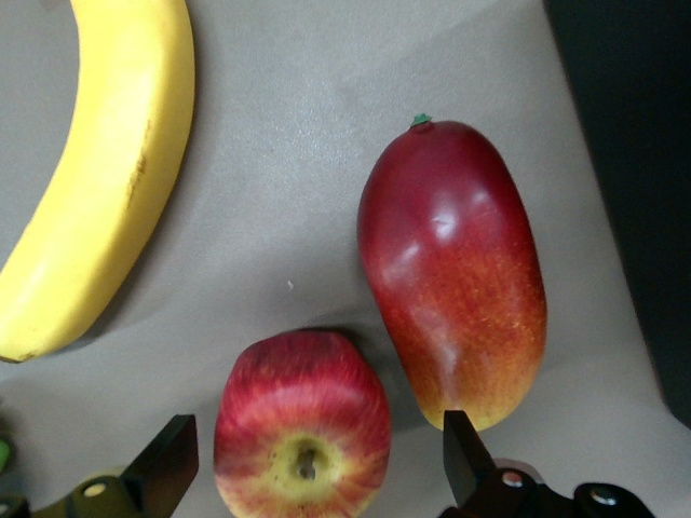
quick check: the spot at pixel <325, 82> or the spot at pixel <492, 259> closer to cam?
the spot at pixel <492, 259>
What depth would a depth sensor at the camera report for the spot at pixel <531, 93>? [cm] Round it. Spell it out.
eighteen centimetres
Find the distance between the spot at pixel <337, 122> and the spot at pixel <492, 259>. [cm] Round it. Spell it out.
nine centimetres
